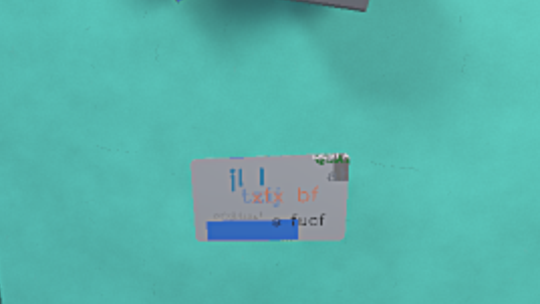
Input: Find the real distance, not the image one, between the card at x=271, y=198 and the spot at x=101, y=119.
Options: 48 mm | 106 mm
Output: 106 mm
Input: Along the viewing direction, how far away is the spot at x=422, y=234?
Options: 1124 mm | 651 mm | 377 mm
Output: 377 mm
Input: depth from camera for the card at x=271, y=198
Options: 365 mm | 787 mm
Output: 365 mm
Input: How far from the spot at x=329, y=242 is the spot at x=377, y=178?
Options: 157 mm | 86 mm | 47 mm | 26 mm
Output: 47 mm
Input: How far off is the spot at x=329, y=242 from whoever took this picture?
Options: 378 mm | 779 mm
Output: 378 mm
Input: how about the spot at x=377, y=178, is it farther than 900 mm from the camera
Options: No | Yes
Output: No
